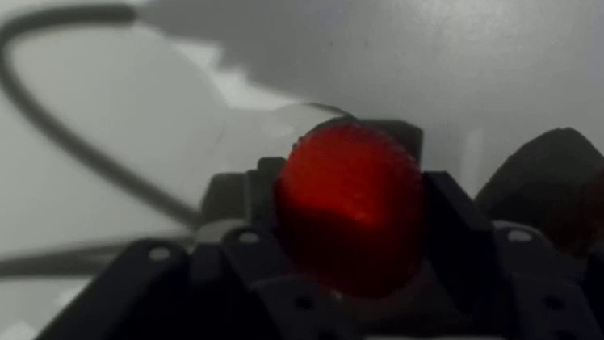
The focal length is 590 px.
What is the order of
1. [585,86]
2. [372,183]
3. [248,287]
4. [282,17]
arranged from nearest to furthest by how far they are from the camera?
[248,287]
[372,183]
[282,17]
[585,86]

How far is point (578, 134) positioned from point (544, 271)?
0.091 meters

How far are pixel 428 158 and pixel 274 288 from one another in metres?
0.103

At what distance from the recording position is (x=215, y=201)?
188mm

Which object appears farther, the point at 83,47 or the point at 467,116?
the point at 467,116

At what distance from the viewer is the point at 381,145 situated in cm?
15.3

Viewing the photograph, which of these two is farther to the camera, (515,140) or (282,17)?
(515,140)

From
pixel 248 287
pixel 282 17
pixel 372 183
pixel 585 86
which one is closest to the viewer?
pixel 248 287

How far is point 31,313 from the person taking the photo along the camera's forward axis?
19.6cm

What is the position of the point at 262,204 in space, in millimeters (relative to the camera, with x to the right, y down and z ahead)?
(-10, 8, 144)

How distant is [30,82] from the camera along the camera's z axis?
16.6 centimetres

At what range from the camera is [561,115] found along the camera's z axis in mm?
191

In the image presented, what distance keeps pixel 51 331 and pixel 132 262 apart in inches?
0.89

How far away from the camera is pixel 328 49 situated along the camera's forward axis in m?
0.174

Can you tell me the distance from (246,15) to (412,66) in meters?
0.052

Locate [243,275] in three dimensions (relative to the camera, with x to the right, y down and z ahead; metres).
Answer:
(-0.011, 0.020, 0.111)

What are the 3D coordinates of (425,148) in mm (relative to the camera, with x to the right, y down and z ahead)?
(38, -7, 190)

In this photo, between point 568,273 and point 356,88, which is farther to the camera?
point 356,88

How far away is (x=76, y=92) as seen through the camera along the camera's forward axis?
0.169 meters

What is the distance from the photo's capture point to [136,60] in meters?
0.167

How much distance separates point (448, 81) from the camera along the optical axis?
0.598ft

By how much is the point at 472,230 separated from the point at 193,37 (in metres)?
0.091

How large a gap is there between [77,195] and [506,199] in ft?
0.451
